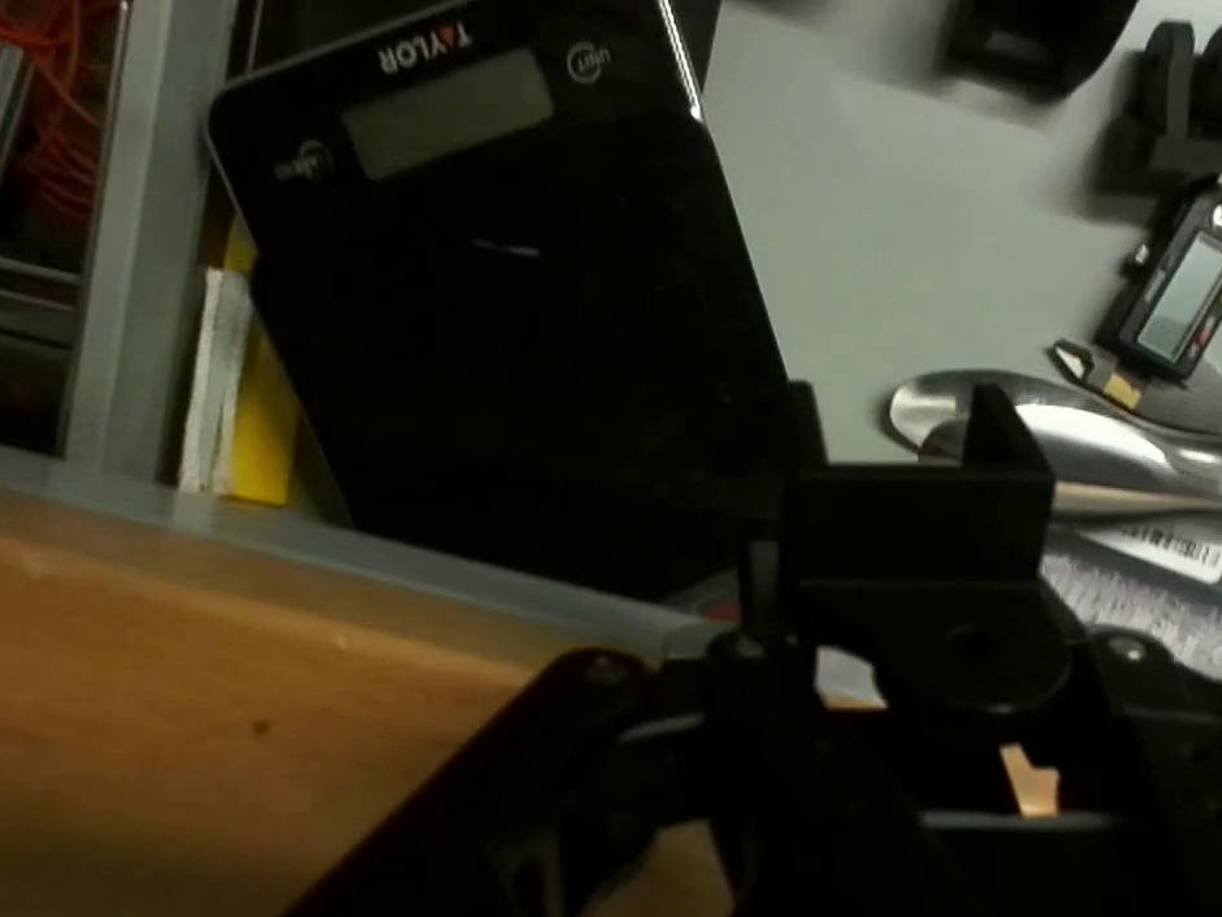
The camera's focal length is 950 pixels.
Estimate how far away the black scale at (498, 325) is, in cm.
30.5
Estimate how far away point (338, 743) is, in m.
0.20
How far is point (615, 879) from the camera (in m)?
0.12
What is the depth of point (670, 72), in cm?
28.8
